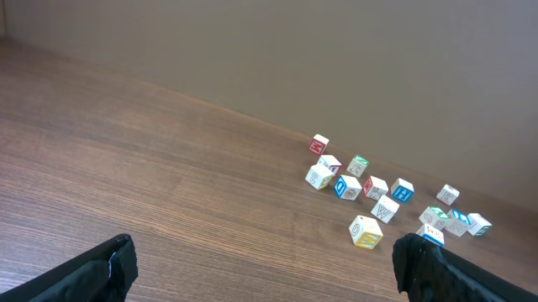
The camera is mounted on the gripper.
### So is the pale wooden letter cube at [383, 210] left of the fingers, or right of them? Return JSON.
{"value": "right"}

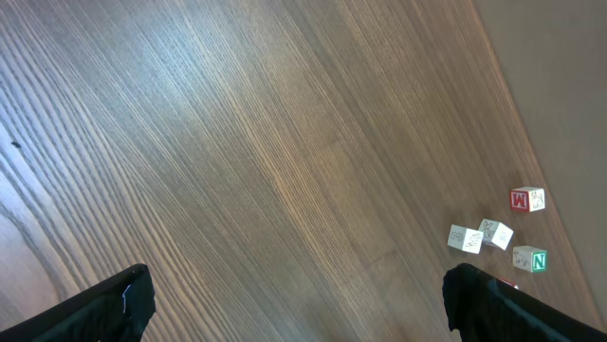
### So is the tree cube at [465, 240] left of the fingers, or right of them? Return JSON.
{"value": "right"}

